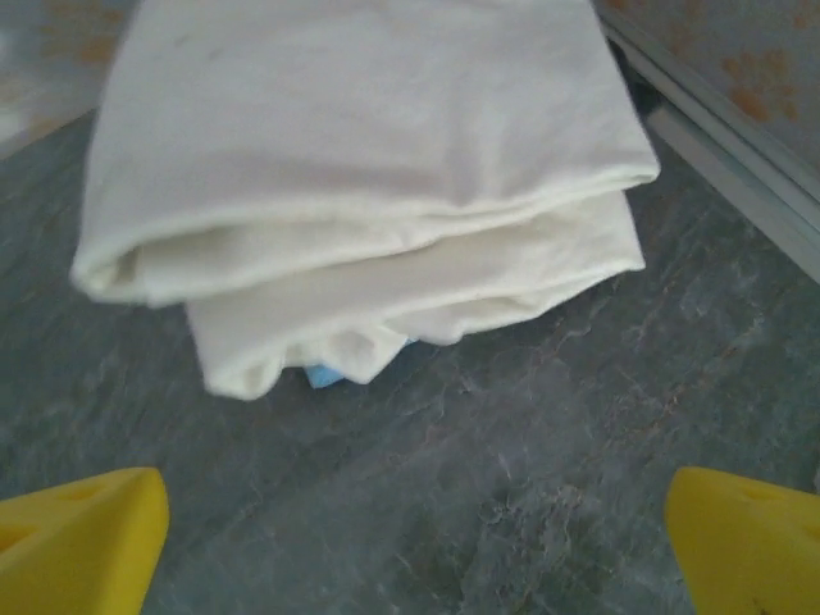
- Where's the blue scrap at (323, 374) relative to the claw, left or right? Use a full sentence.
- To center on the blue scrap at (323, 374), the arm must translate left.
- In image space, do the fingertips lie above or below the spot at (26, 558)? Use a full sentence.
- The fingertips appear above the spot at (26, 558) in the picture.
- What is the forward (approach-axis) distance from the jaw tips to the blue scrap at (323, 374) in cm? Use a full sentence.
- The gripper's remaining advance to be level with the blue scrap at (323, 374) is 12 cm.
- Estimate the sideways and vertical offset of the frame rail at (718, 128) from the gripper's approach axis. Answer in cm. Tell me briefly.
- You'd move 19 cm right and 4 cm up.
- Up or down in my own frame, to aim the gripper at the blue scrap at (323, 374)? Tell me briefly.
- Move down.
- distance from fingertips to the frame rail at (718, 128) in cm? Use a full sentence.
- The straight-line distance between the gripper tips and the frame rail at (718, 128) is 32 cm.
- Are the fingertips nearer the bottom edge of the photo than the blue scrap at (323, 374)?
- Yes.
